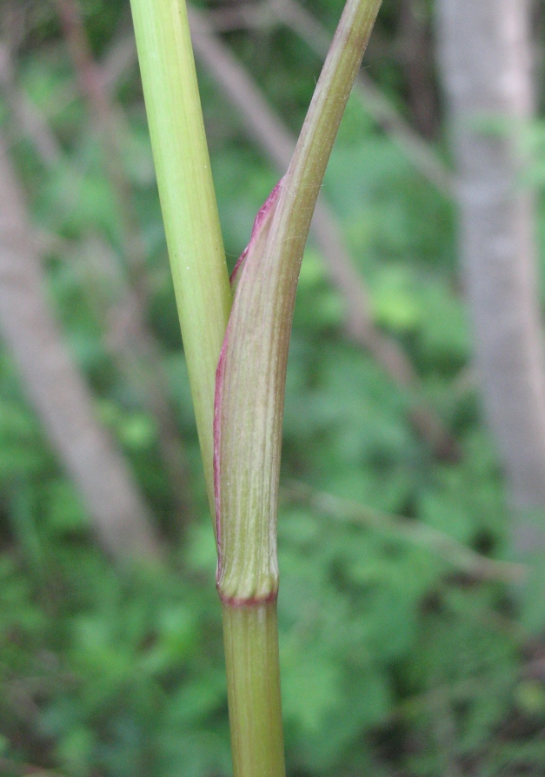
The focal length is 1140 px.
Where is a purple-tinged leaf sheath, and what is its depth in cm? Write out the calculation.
Location: (245, 448)
Edge pixels: (245, 601), (280, 181)
Size in pixels = √((280 - 245)² + (601 - 181)²) = 421 px
Actual size ≈ 4.3 cm
Depth = focal length × actual size / size in pixels = 1140 × 4.3 / 421 = 11.6 cm
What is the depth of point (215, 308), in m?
0.117
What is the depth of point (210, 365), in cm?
11.7
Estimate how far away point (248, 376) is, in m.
0.115
